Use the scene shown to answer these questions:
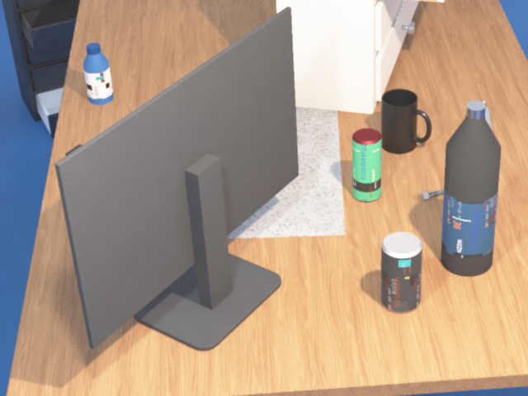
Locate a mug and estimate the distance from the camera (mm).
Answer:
[401, 121], 2233 mm

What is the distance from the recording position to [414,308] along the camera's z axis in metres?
1.90

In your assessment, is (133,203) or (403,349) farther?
(403,349)

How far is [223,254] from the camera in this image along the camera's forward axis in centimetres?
188.9

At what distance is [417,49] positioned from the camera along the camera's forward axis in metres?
2.62

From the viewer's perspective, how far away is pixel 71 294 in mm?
1984

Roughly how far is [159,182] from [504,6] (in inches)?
104.93

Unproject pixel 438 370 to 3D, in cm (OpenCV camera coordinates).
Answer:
(26.9, 26.5, 178.8)

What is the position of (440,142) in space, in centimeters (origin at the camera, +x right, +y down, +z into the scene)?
(34.9, -11.0, 230.4)

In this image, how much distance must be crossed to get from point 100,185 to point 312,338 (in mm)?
460

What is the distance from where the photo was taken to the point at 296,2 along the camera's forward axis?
2.30 meters

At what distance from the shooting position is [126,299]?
1754 mm

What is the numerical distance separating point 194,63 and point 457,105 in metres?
0.60

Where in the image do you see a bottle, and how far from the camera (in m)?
(470, 195), 1.866 m

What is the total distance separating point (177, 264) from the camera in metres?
1.84

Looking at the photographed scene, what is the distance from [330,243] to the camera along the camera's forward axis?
205.8cm

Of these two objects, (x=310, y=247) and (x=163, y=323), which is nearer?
(x=163, y=323)

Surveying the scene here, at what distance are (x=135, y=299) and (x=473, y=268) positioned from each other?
57.8 cm

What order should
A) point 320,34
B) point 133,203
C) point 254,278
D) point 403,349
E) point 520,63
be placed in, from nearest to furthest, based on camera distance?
1. point 133,203
2. point 403,349
3. point 254,278
4. point 320,34
5. point 520,63
